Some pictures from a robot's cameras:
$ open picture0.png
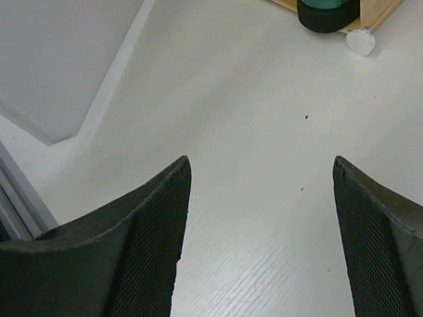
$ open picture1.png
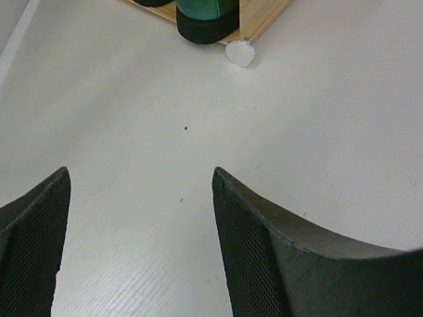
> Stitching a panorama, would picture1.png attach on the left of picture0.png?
no
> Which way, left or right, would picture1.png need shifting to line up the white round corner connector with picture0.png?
right
